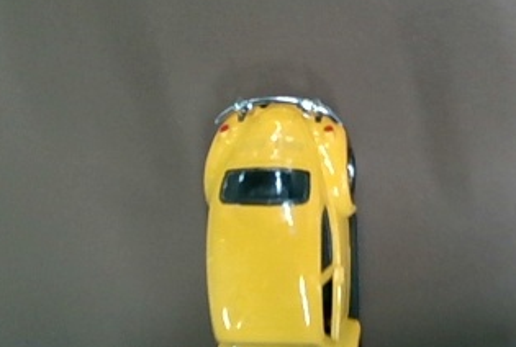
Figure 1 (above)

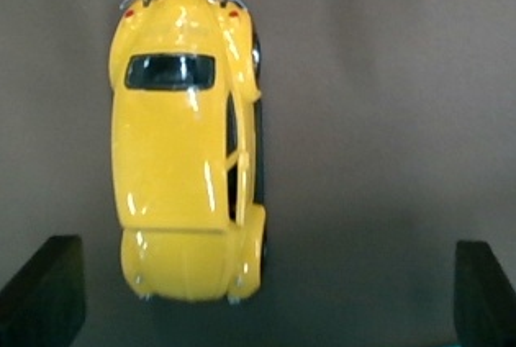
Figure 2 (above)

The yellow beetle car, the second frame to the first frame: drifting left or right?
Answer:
right
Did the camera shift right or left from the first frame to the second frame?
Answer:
right
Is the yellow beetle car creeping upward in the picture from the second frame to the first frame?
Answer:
no
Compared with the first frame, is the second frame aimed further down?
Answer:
yes
